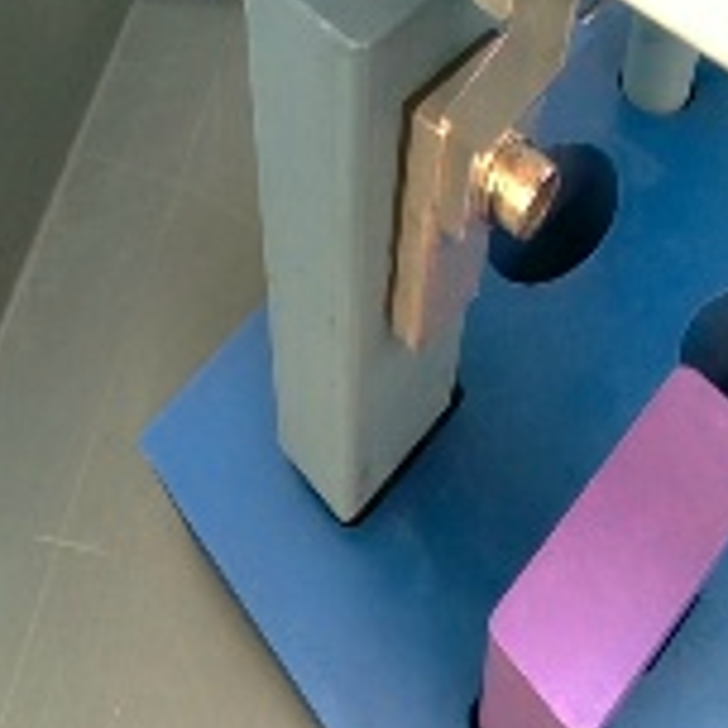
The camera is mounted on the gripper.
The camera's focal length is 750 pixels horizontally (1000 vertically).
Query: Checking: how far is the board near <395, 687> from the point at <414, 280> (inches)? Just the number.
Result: 2.9
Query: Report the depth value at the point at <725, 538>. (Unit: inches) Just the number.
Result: 4.9
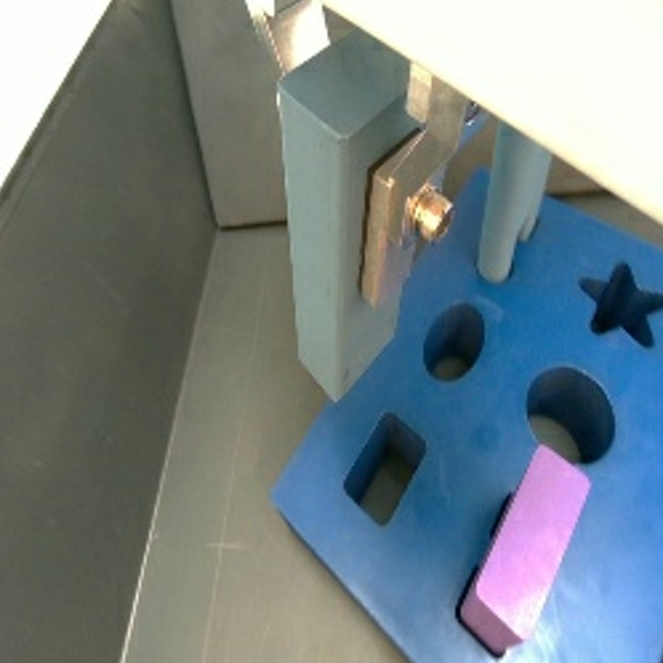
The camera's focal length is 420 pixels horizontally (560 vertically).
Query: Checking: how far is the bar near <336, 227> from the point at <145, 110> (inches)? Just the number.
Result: 10.7
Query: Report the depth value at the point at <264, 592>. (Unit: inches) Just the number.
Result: 10.1
